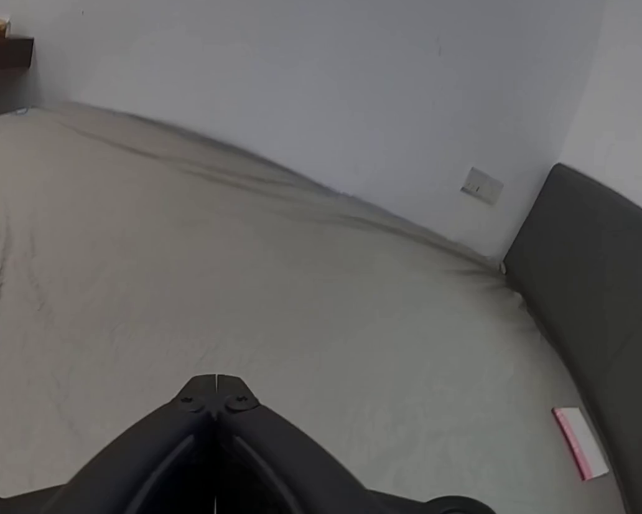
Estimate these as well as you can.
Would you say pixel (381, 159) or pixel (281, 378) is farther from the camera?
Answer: Pixel (381, 159)
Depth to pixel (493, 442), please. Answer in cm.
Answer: 56.3 cm
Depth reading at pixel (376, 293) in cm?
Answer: 81.4 cm
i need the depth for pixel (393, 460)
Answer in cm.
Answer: 45.4 cm
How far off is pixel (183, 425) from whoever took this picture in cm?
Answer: 7.7 cm
